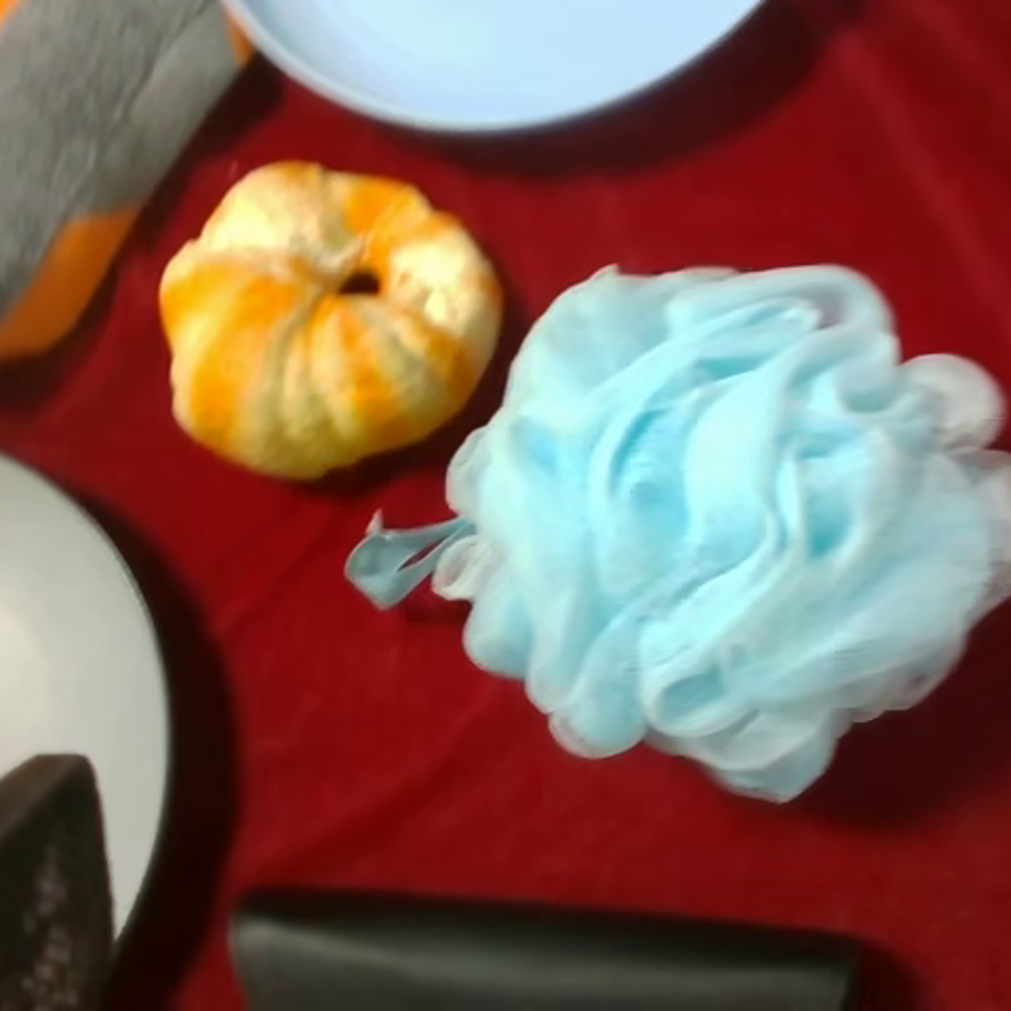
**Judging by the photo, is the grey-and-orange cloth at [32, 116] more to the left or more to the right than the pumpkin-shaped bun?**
Left

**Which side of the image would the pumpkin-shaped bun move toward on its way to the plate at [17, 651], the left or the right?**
Left

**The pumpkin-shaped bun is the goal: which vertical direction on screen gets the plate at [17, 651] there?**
Up

